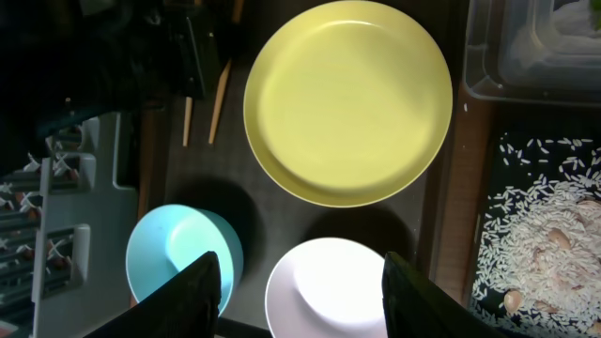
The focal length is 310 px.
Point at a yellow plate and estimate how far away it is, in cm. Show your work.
Position in the image: (349, 93)
Endpoints: (244, 104), (452, 104)
Apparent size = 452 - 244 = 208 px
Real size: about 18.5 cm
Depth = focal length * real size / apparent size = 310 * 18.5 / 208 = 27.6 cm
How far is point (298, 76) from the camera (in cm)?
29.8
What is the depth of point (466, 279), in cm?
26.0
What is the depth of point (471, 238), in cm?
25.9
